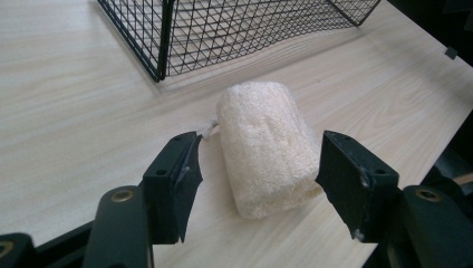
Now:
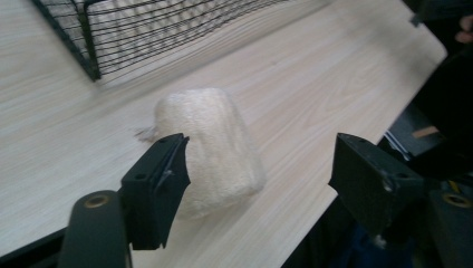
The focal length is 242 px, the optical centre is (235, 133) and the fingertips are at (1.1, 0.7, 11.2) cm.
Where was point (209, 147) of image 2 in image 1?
[278, 132]
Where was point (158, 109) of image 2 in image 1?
[223, 100]
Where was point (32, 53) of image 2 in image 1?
[106, 57]
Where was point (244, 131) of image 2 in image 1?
[307, 125]
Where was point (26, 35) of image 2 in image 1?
[103, 44]
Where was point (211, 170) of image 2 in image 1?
[282, 152]
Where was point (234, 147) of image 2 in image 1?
[302, 134]
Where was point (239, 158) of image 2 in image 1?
[308, 142]
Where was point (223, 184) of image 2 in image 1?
[297, 165]
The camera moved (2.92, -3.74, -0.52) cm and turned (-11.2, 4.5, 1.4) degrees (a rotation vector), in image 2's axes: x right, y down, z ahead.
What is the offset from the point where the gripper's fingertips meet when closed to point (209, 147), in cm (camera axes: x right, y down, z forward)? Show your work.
Same point in image 1: (278, 132)
Lens distortion: small
Without the rotation = (278, 132) rotated by (11.2, -4.5, -1.4) degrees = (259, 83)
Shift in y = 83 − 147 = -64 px
Pixels from centre = 83 − 133 = -50 px
Depth = (focal length × move down − pixels from centre × move ahead) ÷ shift = (242 × (-3.74) − (-50) × (-0.52)) ÷ (-64) = (-905.08 − 26) ÷ (-64) = -931.08 ÷ (-64) = 14.5 cm
Right of the camera = (x − centre x) × depth ÷ focal length = (209 − 235) × 14.5 ÷ 242 = -1.6 cm
Down from the camera = (y − centre y) × depth ÷ focal length = (147 − 133) × 14.5 ÷ 242 = 0.8 cm
Offset = (right, down, depth) − fingertips = (-1.6, 0.8, 14.5) − (1.1, 0.7, 11.2) = (-2.7, 0.1, 3.3) cm
Is that point where the fingertips would close? no
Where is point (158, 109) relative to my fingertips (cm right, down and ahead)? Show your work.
Same point in image 1: (223, 100)
Lens distortion: small
Without the rotation = (223, 100) rotated by (11.2, -4.5, -1.4) degrees = (201, 50)
Shift in y = 50 − 109 = -59 px
Pixels from centre = 50 − 133 = -83 px
Depth = (focal length × move down − pixels from centre × move ahead) ÷ shift = (242 × (-3.74) − (-83) × (-0.52)) ÷ (-59) = (-905.08 − 43.16) ÷ (-59) = -948.24 ÷ (-59) = 16.1 cm
Right of the camera = (x − centre x) × depth ÷ focal length = (158 − 235) × 16.1 ÷ 242 = -5.1 cm
Down from the camera = (y − centre y) × depth ÷ focal length = (109 − 133) × 16.1 ÷ 242 = -1.6 cm
Offset = (right, down, depth) − fingertips = (-5.1, -1.6, 16.1) − (1.1, 0.7, 11.2) = (-6.2, -2.3, 4.9) cm
Is that point where the fingertips would close? no
